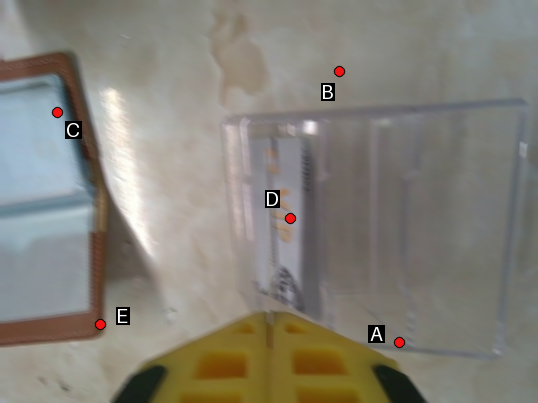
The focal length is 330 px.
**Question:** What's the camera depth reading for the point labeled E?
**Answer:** about 175 mm

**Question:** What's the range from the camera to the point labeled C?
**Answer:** about 175 mm

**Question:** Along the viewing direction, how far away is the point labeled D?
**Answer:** about 157 mm

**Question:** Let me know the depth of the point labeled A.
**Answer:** about 205 mm

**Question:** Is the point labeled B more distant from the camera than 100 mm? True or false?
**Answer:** true

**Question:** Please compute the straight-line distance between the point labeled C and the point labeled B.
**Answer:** about 151 mm

